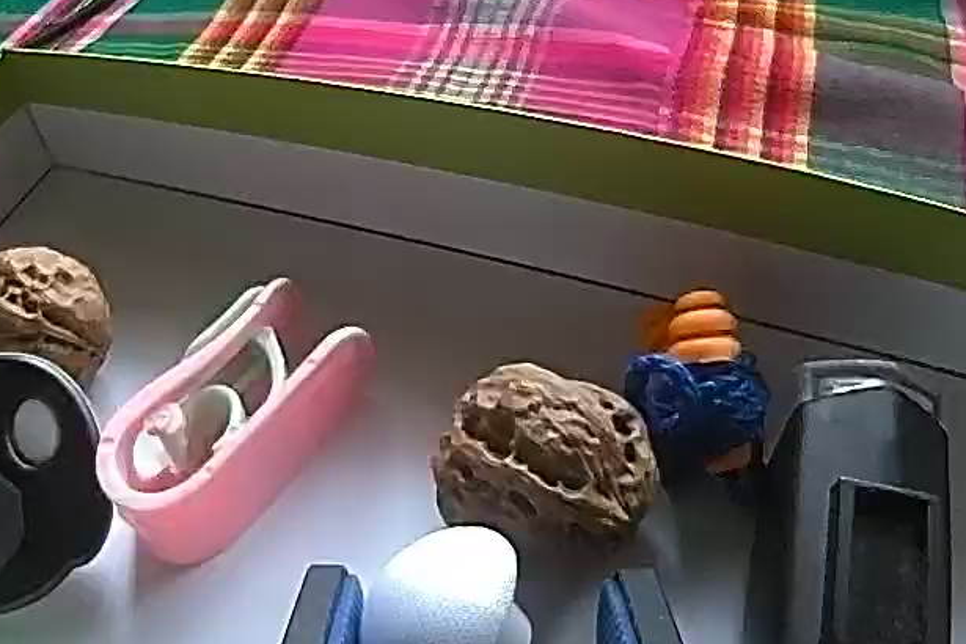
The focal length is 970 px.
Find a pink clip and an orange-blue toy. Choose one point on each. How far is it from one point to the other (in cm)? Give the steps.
Pink clip: pixel (228, 440), depth ≈ 14.0 cm
Orange-blue toy: pixel (699, 377), depth ≈ 13.2 cm
Gap in the image plane ≈ 6.8 cm
Depth gap = 14.0 − 13.2 = 0.8 cm
Straight-line distance = √(gap in the image plane² + depth gap²) = √(6.8² + 0.8²) = 6.8 cm
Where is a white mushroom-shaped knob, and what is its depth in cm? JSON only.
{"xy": [440, 621], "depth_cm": 10.9}
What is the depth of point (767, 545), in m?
0.126
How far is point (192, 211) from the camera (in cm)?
19.6
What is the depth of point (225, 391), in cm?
14.7
